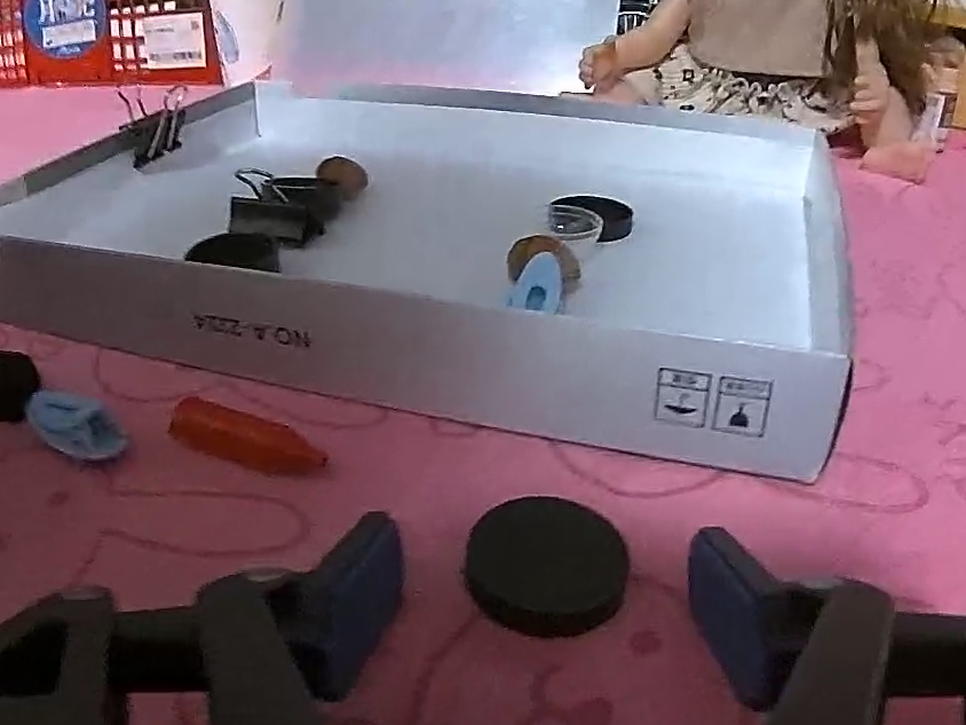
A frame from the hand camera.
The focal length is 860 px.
Q1. Someone says the doll is nearer to the camera than the black round disc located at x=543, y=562. Are they right?
A1. no

Q2. From the camera's angle, does the black round disc head right if it's pushed away from the doll?
A2. no

Q3. In the camera image, is it false that the black round disc isn't on the doll's left?
A3. yes

Q4. If the robot must leave behind whichever item appears nearer the top of the photo, which of the black round disc or the doll does it take?
A4. the black round disc

Q5. If a sensor reports each object's distance from the lens in meters, which reading would be higher, the doll or the black round disc?
A5. the doll

